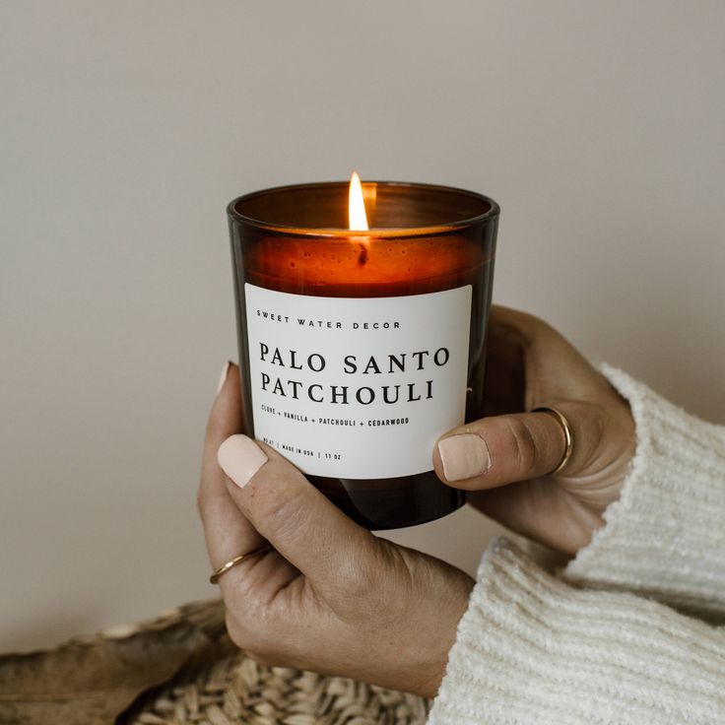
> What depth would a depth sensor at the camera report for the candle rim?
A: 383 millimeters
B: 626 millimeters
A
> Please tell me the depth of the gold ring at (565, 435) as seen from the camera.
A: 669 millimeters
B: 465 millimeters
B
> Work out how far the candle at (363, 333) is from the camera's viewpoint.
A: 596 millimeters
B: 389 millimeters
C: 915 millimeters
B
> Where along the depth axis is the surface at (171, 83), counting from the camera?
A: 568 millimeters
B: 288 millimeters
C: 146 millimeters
A
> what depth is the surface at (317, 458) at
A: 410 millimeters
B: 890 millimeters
A
